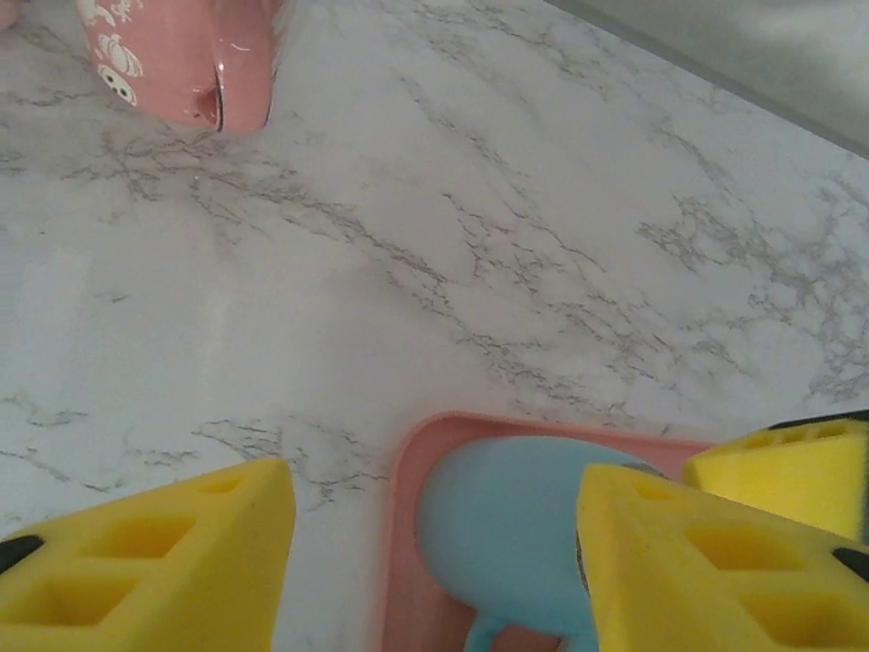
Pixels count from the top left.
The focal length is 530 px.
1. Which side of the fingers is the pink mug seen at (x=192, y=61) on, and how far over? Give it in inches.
left by 3.9
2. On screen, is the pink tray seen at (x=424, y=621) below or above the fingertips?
below
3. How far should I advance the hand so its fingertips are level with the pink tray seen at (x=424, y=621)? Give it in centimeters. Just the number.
7.8
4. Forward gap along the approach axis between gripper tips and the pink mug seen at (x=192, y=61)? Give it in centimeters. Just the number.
16.4
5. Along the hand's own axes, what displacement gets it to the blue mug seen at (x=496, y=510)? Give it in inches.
right by 0.9, down by 4.0 and forward by 3.3
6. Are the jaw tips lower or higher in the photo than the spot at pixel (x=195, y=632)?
higher
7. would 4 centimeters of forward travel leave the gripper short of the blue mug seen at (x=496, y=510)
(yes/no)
yes
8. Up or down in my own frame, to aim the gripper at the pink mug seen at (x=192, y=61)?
up
